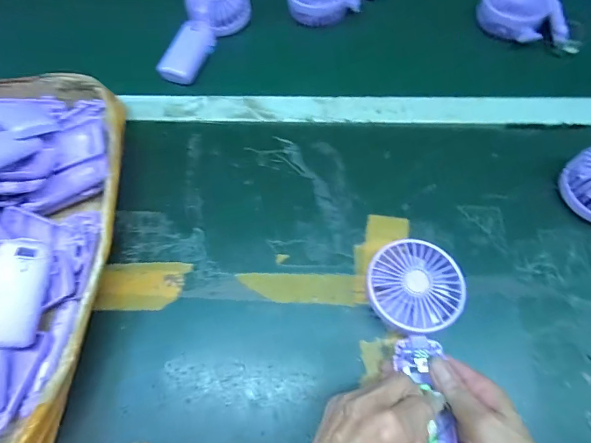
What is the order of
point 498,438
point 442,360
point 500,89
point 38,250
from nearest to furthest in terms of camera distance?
point 498,438
point 442,360
point 38,250
point 500,89

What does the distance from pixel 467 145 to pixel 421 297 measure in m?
0.221

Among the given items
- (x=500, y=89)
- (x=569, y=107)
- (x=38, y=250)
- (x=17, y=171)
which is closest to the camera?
(x=38, y=250)

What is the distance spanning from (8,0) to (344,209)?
756mm

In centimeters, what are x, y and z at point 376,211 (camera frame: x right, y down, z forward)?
(9.2, -1.2, 42.0)

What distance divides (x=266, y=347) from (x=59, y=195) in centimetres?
27.9

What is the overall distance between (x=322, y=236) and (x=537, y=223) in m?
0.239

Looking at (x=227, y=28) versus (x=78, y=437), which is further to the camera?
(x=227, y=28)

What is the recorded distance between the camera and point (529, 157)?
442 mm

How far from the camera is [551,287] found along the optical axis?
1.210 ft

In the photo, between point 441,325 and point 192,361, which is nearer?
point 441,325

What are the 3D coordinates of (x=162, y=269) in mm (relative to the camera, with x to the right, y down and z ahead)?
(-141, 50, 407)

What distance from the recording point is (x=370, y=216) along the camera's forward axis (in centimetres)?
41.7

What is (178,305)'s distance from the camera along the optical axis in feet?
1.273

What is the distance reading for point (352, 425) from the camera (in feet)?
0.807

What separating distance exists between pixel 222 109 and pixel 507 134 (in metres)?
0.364

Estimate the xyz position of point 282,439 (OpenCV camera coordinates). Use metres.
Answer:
(-0.011, 0.190, 0.332)

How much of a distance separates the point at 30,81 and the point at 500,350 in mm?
600

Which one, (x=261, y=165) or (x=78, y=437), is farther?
(x=261, y=165)

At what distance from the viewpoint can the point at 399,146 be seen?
0.449m

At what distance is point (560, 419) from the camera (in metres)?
0.323

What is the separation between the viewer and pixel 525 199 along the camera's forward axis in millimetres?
417

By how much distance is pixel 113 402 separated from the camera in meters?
0.355
